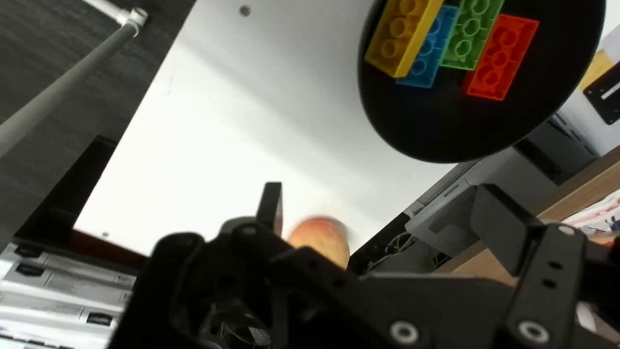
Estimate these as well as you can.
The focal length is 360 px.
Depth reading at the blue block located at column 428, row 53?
Approximately 27.1 cm.
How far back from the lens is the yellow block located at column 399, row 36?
Approximately 25.0 cm.
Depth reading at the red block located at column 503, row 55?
Approximately 27.6 cm.
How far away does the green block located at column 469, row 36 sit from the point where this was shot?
Approximately 27.0 cm.
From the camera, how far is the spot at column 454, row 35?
Approximately 27.2 cm.
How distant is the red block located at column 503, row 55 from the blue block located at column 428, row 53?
Approximately 6.0 cm.
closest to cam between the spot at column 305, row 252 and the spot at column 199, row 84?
The spot at column 305, row 252.
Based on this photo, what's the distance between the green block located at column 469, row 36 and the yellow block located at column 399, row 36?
Approximately 6.2 cm.
